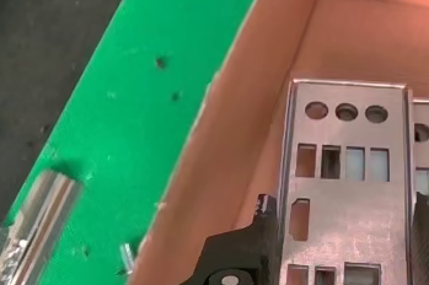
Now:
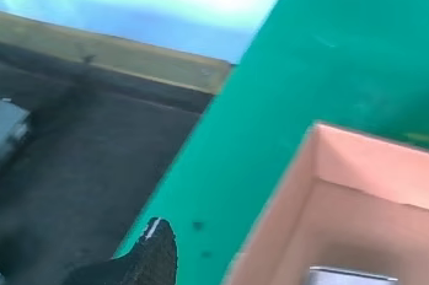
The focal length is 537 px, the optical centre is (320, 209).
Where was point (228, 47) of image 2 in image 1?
out of view
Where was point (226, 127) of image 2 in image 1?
out of view
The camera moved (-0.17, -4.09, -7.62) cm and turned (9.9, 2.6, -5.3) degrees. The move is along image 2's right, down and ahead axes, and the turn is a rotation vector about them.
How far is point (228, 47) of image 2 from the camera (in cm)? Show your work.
In image 1: out of view, so can't triangulate
Depth by eye ≈ 58.6 cm
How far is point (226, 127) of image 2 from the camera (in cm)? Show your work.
In image 1: out of view, so can't triangulate
Depth by eye ≈ 36.4 cm
